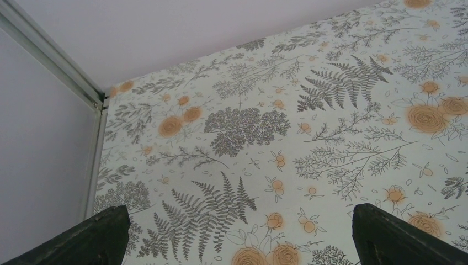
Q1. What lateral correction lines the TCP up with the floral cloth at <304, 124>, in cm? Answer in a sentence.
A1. The lateral offset of the floral cloth at <304, 124> from the gripper fingertips is 9.5 centimeters right.

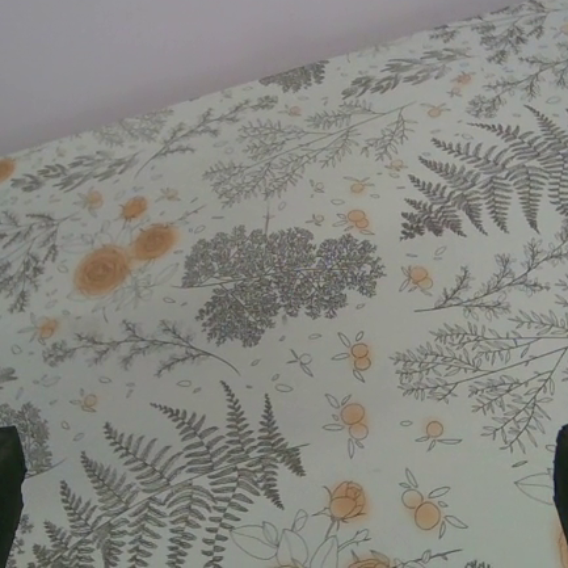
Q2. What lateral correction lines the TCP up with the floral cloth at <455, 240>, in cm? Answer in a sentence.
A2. The lateral offset of the floral cloth at <455, 240> from the gripper fingertips is 10.7 centimeters right.

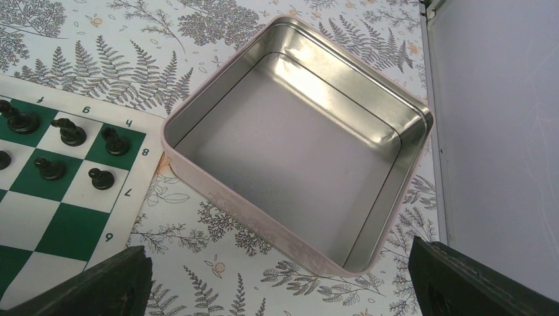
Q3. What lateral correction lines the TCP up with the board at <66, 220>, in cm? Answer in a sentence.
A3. The lateral offset of the board at <66, 220> from the gripper fingertips is 16.7 centimeters left.

